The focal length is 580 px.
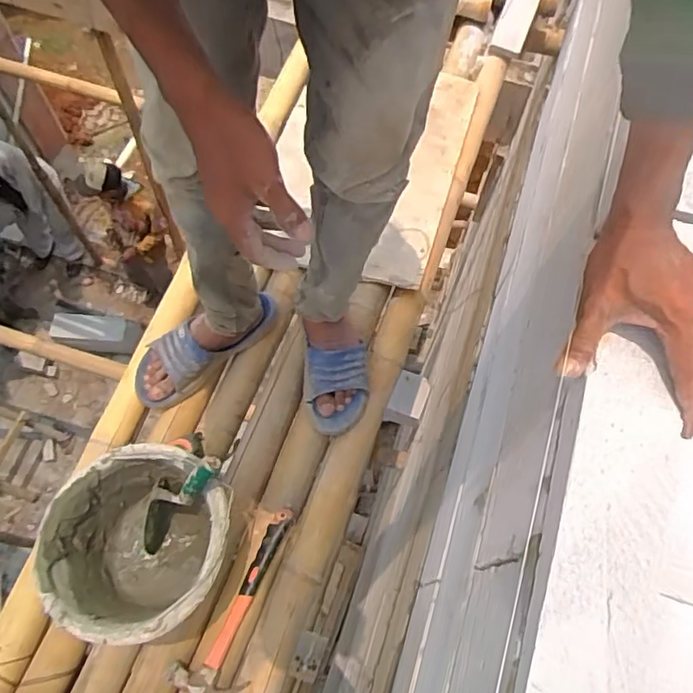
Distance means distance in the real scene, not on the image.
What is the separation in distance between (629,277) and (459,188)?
34.08 inches

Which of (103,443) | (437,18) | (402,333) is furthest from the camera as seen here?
(402,333)

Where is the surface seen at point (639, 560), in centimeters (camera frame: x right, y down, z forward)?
(20.2, 14.8, 39.9)

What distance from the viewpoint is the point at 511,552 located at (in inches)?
20.30

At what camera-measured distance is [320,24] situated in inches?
22.25

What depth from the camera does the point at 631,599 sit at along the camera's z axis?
39.1 centimetres

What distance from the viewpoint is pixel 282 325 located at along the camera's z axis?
1.111 metres

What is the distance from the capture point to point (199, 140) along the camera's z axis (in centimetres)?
44.3

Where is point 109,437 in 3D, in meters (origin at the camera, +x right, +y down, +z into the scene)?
(-0.405, 0.156, 0.990)

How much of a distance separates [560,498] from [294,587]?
23.47 inches

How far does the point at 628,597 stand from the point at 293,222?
0.372 meters

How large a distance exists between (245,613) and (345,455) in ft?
0.953

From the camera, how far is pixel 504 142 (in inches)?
92.25

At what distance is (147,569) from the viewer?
870 mm

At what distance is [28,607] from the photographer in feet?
2.884

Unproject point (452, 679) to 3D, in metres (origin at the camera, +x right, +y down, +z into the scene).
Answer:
(0.105, 0.329, 0.574)

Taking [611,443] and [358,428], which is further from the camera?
[358,428]

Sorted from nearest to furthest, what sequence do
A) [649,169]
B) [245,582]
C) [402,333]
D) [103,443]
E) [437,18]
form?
[649,169], [437,18], [245,582], [103,443], [402,333]

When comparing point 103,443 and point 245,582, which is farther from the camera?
point 103,443

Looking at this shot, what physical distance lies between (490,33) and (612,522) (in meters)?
1.365

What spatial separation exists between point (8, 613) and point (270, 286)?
69.2 centimetres

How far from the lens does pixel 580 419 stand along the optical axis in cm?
44.0

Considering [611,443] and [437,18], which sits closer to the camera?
[611,443]
